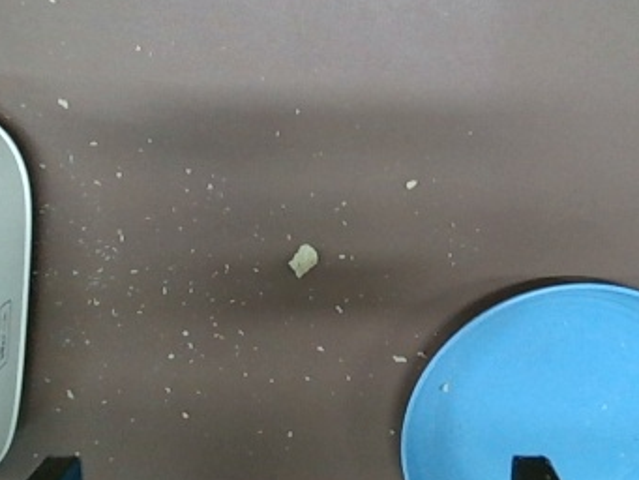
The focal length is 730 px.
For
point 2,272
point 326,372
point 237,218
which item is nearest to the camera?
point 2,272

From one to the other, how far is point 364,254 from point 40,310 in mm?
192

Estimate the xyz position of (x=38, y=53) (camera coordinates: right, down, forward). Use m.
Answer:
(-0.151, -0.100, 0.388)

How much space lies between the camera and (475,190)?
406 mm

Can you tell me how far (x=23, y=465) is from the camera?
0.464 m

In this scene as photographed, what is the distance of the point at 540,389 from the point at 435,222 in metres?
0.122

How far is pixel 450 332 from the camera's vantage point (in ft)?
1.415

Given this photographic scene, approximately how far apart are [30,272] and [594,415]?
0.345m

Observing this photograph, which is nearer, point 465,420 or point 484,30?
point 484,30

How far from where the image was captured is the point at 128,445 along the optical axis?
1.504 feet

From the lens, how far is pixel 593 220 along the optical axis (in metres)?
0.409

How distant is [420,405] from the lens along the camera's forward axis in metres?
0.430

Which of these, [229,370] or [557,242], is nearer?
[557,242]

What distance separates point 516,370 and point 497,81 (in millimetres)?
170

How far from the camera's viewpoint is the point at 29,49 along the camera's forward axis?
388mm

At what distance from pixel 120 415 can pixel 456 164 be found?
0.252m

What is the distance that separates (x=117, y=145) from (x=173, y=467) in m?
0.204

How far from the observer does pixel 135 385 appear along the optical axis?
1.463 feet

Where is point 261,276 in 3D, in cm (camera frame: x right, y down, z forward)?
(-3.3, 2.1, 42.4)

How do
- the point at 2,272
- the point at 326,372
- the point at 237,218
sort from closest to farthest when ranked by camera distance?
the point at 2,272 → the point at 237,218 → the point at 326,372

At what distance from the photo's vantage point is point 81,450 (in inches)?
18.12

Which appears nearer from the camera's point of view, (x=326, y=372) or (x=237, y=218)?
(x=237, y=218)

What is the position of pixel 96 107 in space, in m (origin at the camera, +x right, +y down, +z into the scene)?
(-0.121, -0.072, 0.396)
